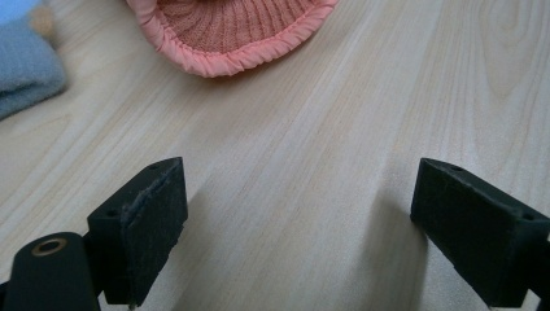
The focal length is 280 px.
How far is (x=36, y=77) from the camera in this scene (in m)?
0.117

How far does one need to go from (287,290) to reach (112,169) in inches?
3.16

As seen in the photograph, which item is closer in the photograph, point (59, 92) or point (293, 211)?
point (293, 211)

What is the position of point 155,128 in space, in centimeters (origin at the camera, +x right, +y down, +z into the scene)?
(-5.0, -1.1, 11.9)

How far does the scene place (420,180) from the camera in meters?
0.084

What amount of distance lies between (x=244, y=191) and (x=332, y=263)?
40 mm

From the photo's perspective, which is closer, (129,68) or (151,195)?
(151,195)

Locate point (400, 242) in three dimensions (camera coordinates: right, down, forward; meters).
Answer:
(0.044, 0.031, 0.097)

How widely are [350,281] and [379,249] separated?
0.59 inches

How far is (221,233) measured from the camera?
9.8 cm

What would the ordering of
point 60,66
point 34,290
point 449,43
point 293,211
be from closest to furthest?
1. point 34,290
2. point 293,211
3. point 60,66
4. point 449,43

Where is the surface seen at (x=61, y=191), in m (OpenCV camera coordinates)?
(-0.080, 0.014, 0.105)

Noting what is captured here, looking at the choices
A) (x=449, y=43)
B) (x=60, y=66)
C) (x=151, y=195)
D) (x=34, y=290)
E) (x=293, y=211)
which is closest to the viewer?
(x=34, y=290)

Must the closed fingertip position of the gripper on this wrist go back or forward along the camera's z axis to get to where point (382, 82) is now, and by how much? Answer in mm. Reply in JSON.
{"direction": "forward", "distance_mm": 19}

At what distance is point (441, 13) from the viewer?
0.514 ft

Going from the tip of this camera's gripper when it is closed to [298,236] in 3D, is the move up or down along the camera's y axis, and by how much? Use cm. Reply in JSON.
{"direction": "down", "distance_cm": 2.2}

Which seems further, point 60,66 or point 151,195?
point 60,66

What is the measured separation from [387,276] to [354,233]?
17 mm

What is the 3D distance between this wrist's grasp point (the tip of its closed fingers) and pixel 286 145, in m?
0.012

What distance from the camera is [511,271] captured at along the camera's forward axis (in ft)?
0.199

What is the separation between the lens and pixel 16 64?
115 millimetres

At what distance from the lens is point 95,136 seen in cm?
11.7

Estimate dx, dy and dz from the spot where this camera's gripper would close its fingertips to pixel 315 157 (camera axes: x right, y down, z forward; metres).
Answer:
(0.006, -0.006, 0.000)

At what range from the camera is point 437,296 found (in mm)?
89

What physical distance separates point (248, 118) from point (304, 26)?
5.1cm

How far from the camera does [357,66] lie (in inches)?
5.37

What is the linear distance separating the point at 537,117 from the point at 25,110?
22.6cm
